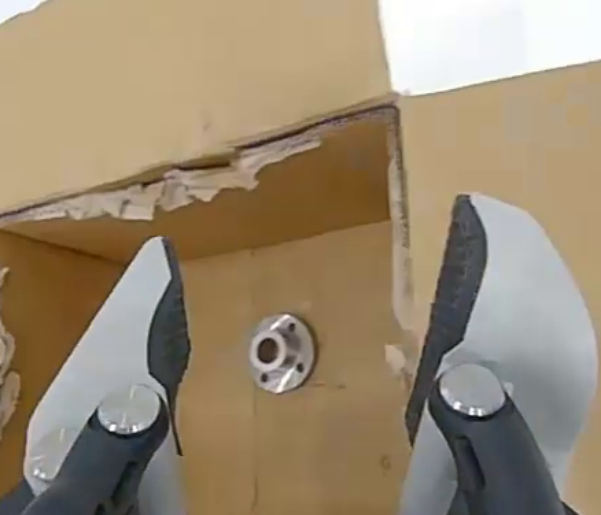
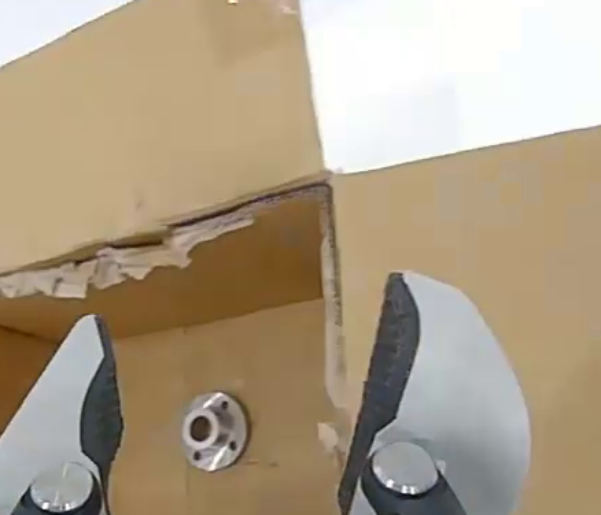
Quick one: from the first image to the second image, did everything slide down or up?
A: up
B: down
B: down
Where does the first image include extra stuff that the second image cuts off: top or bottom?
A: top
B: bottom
B: bottom
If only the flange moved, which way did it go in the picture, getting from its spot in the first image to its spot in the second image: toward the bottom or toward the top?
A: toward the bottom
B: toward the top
A: toward the bottom
